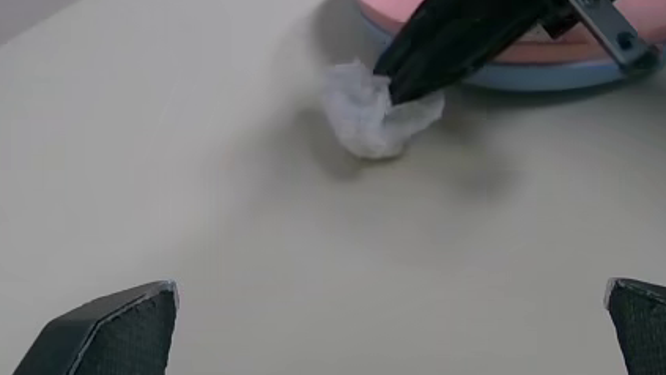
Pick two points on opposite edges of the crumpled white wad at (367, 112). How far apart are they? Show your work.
Real span ≈ 4.6 cm
Edges: (323, 95), (419, 132)
Span in the image = √((419 - 323)² + (132 - 95)²) = 103 px
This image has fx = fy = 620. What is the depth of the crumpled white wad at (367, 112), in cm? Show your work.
Distance = focal length × real span / span in the image = 620 × 4.6 / 103 = 27.7 cm
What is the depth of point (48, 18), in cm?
43.2
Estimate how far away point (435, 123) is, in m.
0.287
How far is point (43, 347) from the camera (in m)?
0.071
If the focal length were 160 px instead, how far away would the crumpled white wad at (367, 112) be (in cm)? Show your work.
Distance = focal length × real span / span in the image = 160 × 4.6 / 103 = 7.1 cm
